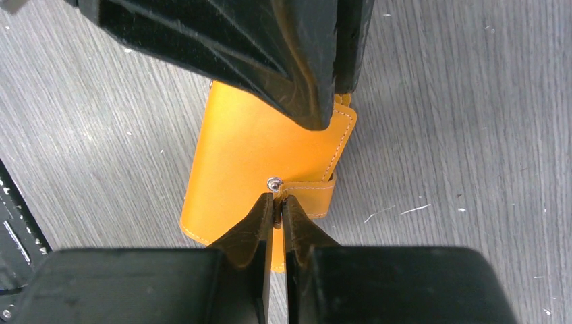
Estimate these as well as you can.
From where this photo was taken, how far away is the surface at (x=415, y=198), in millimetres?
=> 167 mm
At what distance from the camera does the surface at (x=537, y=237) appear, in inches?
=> 6.4 in
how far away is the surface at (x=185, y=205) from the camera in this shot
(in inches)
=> 6.9 in
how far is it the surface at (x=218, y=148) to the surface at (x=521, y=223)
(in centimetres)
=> 17.4 cm
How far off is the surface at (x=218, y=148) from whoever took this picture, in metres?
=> 0.159 m
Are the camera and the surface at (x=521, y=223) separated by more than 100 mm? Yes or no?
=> yes
